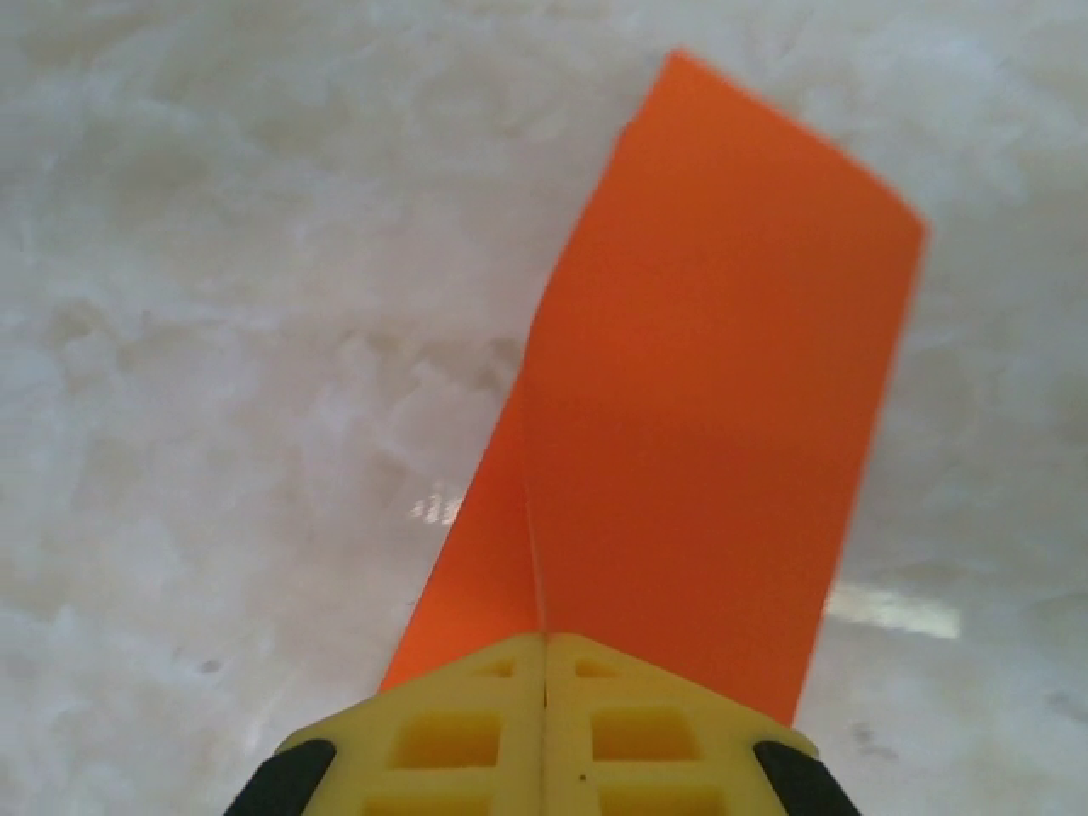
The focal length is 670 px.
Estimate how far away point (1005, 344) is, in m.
0.193
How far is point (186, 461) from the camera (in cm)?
19.0
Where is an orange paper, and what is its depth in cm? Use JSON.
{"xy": [655, 510], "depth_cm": 18.4}
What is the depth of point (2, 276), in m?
0.199
